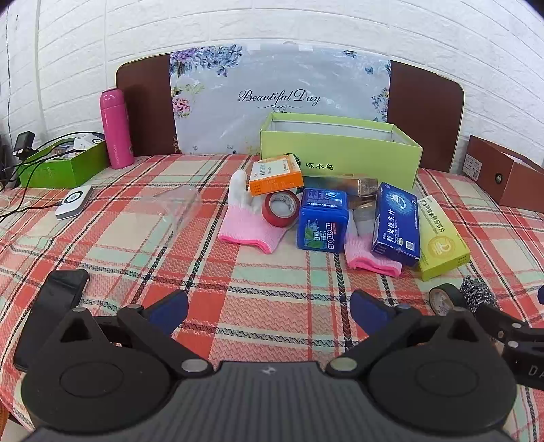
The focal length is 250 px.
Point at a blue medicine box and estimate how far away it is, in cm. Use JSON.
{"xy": [395, 240], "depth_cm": 24.8}
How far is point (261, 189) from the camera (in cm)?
30.7
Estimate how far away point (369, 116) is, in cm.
48.3
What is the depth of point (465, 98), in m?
0.42
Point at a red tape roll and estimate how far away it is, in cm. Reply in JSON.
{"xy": [286, 218], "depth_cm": 31.1}
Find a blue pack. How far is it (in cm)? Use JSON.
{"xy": [323, 215], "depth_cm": 26.0}
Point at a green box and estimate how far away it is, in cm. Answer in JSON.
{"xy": [327, 145], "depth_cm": 37.9}
